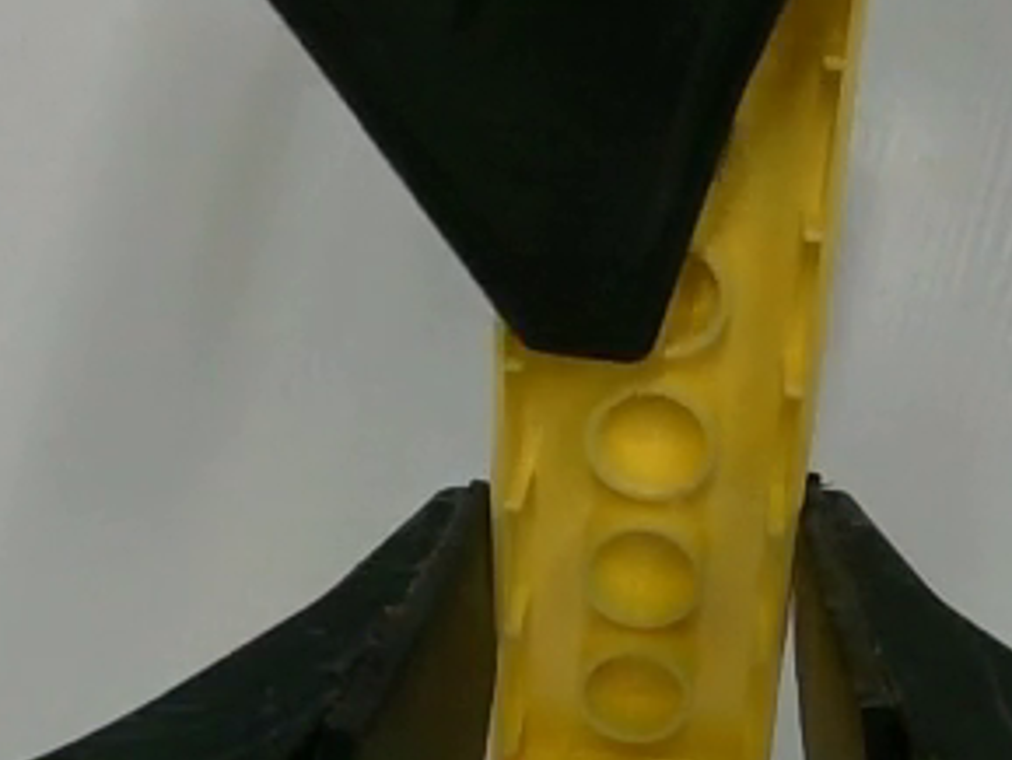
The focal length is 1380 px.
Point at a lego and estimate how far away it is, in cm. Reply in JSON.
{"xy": [642, 632], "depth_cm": 14.4}
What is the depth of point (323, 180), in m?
0.335
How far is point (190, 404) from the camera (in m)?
0.337
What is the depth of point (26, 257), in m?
0.339
